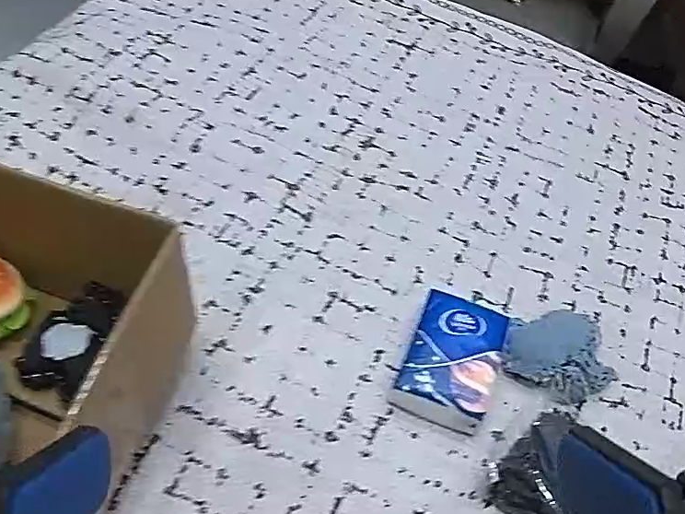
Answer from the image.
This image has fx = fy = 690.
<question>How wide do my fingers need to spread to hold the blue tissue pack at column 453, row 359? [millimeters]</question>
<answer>51 mm</answer>
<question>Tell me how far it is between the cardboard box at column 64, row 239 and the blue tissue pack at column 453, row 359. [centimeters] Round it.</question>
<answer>21 cm</answer>
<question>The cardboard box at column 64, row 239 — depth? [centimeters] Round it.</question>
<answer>33 cm</answer>
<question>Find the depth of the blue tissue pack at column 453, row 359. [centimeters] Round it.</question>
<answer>36 cm</answer>
